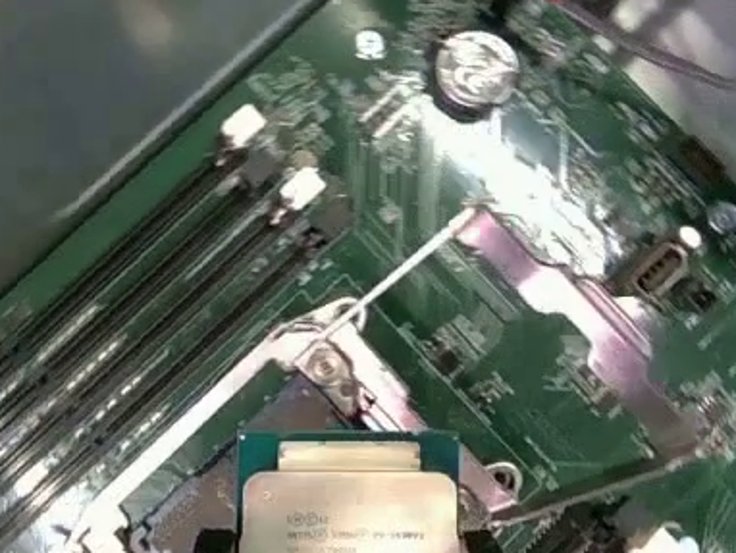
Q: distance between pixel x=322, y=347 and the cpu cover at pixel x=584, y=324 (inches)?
Approximately 2.7 inches.
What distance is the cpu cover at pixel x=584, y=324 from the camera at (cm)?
Approximately 14.3 centimeters.
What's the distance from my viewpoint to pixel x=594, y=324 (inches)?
Approximately 5.6 inches.
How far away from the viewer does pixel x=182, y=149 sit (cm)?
Approximately 19.0 centimeters.
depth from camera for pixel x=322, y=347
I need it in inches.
Approximately 7.4 inches.
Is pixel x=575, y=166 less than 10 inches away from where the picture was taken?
Yes.
